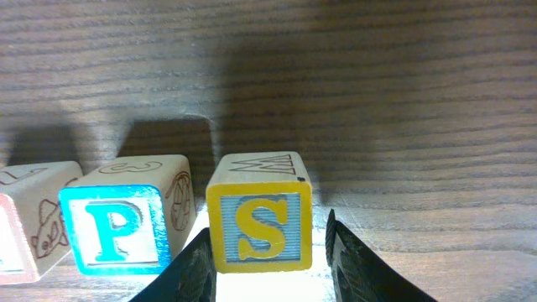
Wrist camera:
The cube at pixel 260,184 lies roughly 3.2 centimetres from the fingertips.
